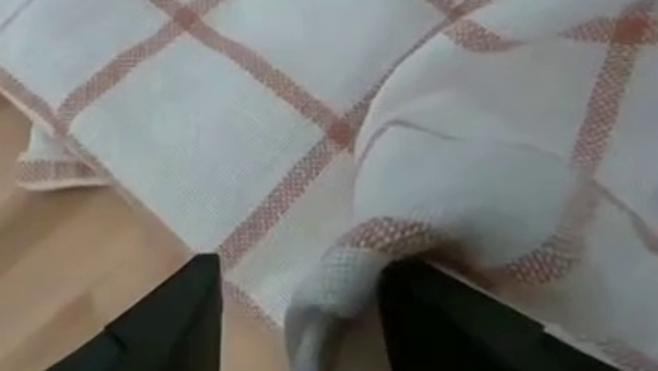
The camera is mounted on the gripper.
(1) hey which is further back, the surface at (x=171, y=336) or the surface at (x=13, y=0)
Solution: the surface at (x=13, y=0)
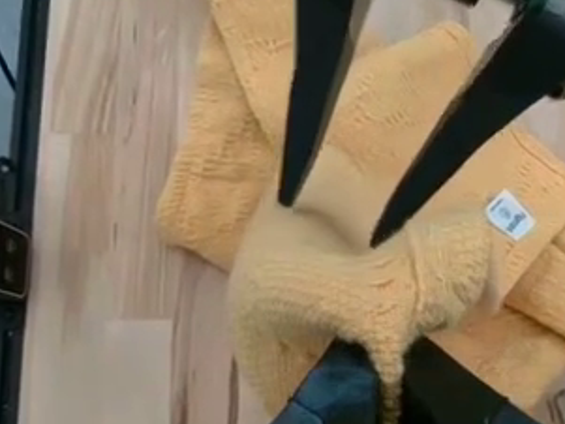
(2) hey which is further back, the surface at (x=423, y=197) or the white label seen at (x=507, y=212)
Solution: the white label seen at (x=507, y=212)
